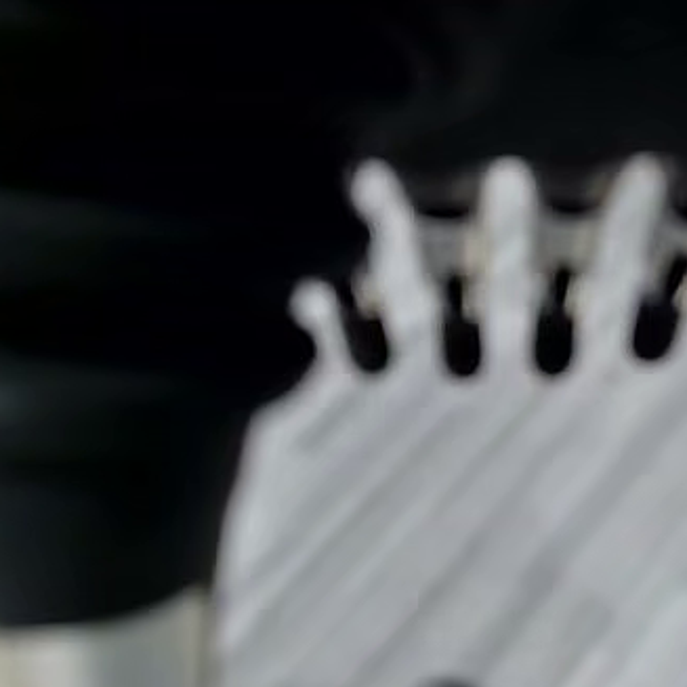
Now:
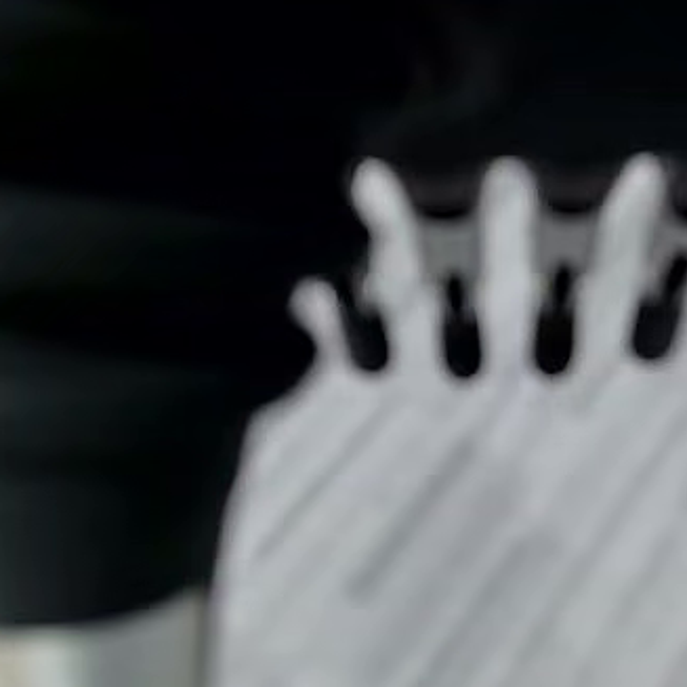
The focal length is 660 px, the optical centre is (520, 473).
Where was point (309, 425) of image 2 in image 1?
hidden
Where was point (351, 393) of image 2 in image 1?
hidden
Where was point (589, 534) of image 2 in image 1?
[520, 398]
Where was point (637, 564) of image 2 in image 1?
[558, 423]
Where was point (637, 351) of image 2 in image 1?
on the gripper
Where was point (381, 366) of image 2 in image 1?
on the gripper
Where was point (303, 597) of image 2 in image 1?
[269, 439]
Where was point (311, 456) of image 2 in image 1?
hidden
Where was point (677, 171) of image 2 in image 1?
on the gripper
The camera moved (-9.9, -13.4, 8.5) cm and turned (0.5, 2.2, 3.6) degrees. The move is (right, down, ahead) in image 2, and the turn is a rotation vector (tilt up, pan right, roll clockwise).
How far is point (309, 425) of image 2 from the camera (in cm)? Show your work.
Same point in image 1: hidden, so can't triangulate
Estimated depth ≈ 73.2 cm
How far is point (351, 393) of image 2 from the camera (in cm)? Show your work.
Same point in image 1: hidden, so can't triangulate
Estimated depth ≈ 74.6 cm
